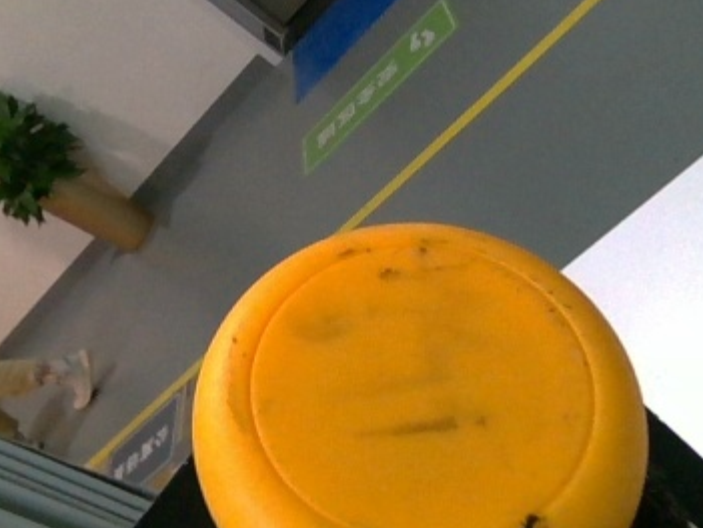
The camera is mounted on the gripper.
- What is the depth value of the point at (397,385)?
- 2.7 in
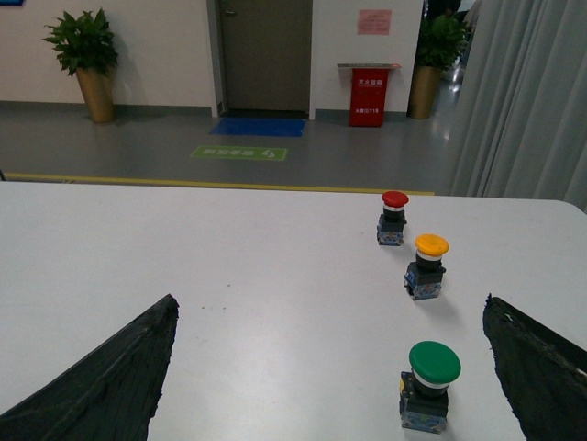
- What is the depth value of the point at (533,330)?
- 3.3 in
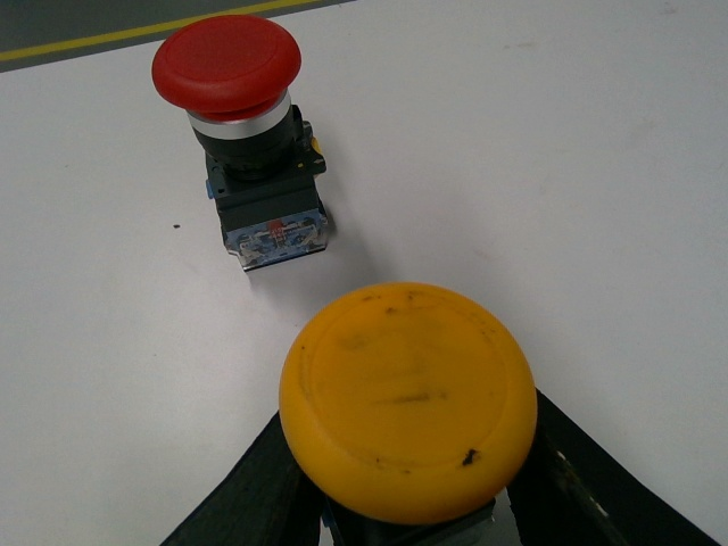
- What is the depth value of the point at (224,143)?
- 4.8 in
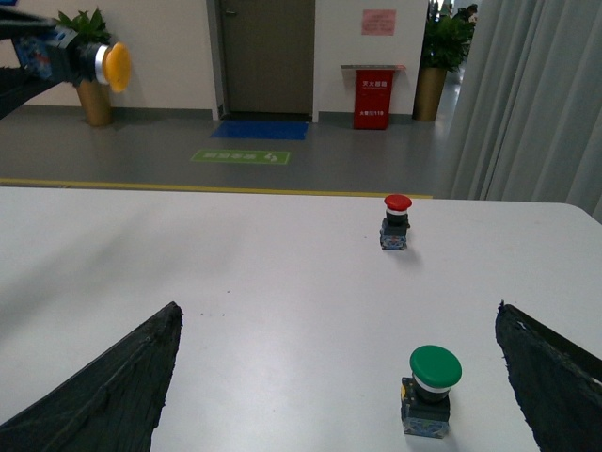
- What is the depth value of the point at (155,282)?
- 18.9 in
